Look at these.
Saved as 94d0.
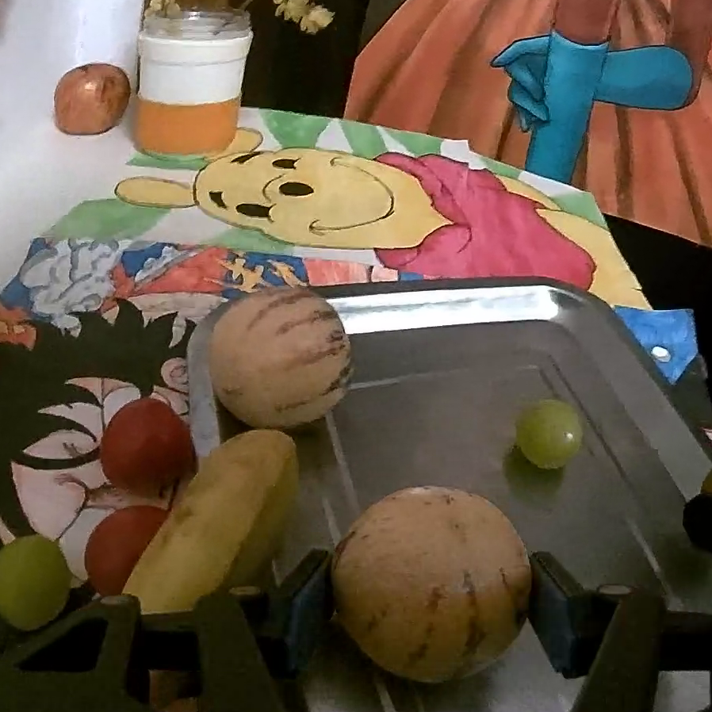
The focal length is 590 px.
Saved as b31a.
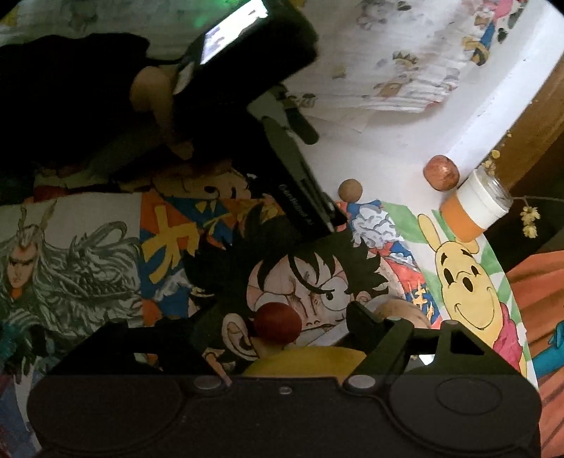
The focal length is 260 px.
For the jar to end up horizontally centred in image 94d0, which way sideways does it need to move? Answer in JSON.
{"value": "right"}
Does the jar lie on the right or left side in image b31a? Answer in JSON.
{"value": "right"}
